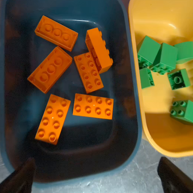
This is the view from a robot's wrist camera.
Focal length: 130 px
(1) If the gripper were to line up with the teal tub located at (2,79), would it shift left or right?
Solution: left
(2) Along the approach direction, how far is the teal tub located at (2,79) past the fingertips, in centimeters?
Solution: 7.1cm
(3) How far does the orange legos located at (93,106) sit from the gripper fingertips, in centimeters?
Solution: 11.1cm
